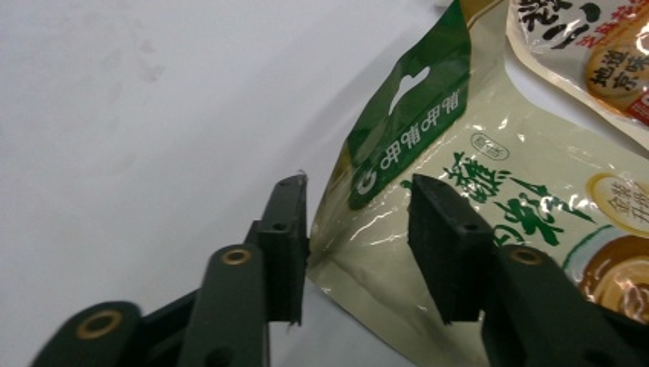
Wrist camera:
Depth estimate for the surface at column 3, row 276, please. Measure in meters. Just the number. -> 0.137
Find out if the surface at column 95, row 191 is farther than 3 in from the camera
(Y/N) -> Y
